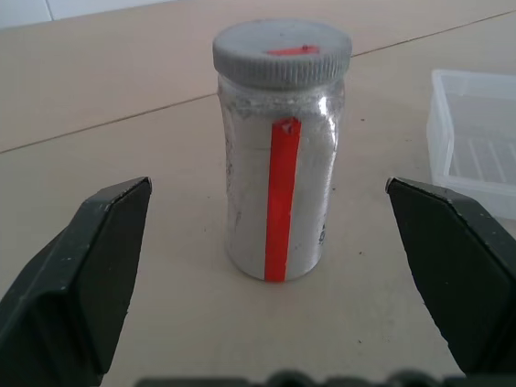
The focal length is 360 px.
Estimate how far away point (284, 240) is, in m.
0.16
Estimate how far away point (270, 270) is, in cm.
17.0
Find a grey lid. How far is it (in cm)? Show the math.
Position in the image: (263, 53)
Endpoints: (213, 54), (350, 54)
Size in pixels = 350 - 213 = 137 px
Actual size ≈ 4.7 cm
Depth = focal length · actual size / size in pixels = 360 · 4.7 / 137 = 12.4 cm
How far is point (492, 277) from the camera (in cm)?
6.3
